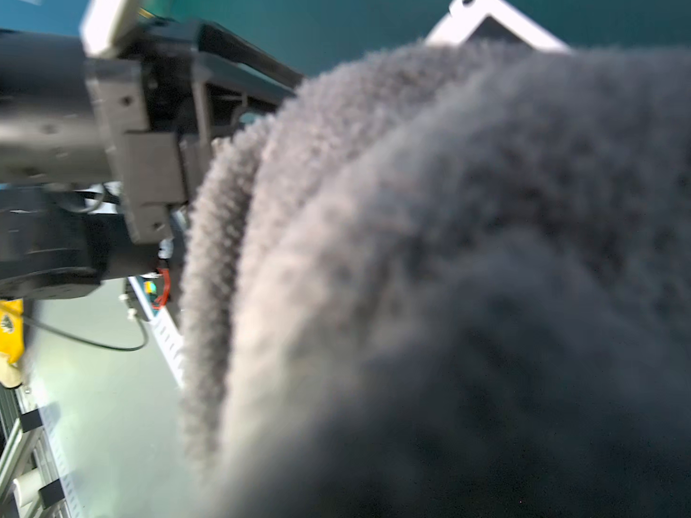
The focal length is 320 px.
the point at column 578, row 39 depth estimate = 17cm.
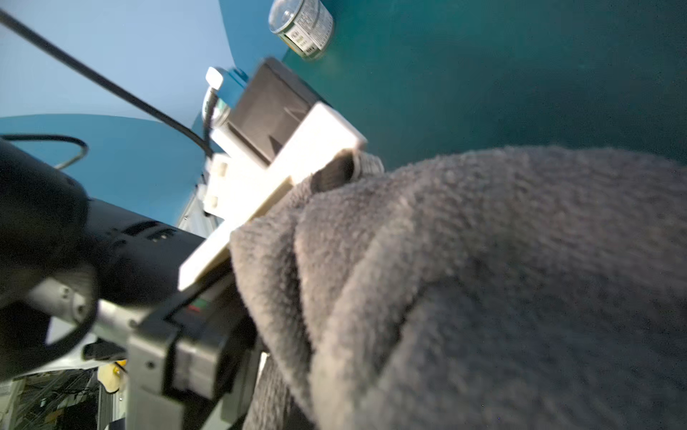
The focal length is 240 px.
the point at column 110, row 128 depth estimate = 40cm.
